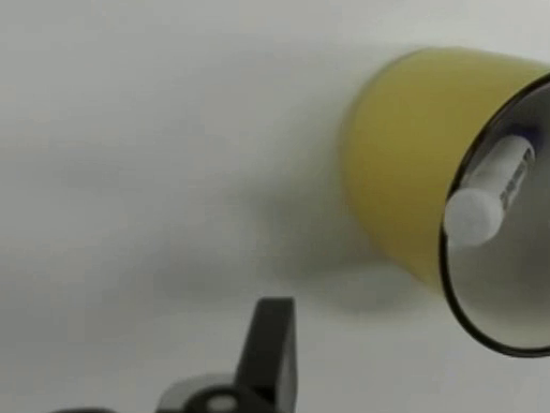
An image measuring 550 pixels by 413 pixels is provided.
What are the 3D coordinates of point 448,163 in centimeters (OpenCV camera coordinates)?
(4.9, -1.2, 21.8)

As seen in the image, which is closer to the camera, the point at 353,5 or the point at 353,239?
the point at 353,5

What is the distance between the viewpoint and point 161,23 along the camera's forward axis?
10.29 inches

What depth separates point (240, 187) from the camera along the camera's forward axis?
0.289 metres

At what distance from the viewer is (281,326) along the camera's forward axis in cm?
14.2

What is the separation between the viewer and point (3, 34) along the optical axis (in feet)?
0.813

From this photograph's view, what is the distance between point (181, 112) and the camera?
27.3 cm

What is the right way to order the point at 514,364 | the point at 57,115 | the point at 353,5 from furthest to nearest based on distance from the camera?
the point at 514,364 > the point at 353,5 > the point at 57,115

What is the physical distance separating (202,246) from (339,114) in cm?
7.0

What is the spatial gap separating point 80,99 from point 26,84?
0.016m

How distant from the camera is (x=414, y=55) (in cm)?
29.3

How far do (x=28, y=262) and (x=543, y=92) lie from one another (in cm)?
18.5

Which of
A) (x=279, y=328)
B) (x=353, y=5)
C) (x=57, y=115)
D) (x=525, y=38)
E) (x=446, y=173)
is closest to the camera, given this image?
(x=279, y=328)

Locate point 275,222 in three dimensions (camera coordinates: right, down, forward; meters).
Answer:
(0.000, 0.006, 0.298)

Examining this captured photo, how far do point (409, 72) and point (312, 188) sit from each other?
0.187 feet

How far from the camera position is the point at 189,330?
300 mm

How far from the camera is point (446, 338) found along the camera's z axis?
13.60 inches

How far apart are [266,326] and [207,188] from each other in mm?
146

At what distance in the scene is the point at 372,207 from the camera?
268 mm

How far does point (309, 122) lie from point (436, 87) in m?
0.056

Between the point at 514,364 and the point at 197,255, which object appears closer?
the point at 197,255

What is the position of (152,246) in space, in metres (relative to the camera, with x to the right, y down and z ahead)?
(-0.043, 0.014, 0.284)
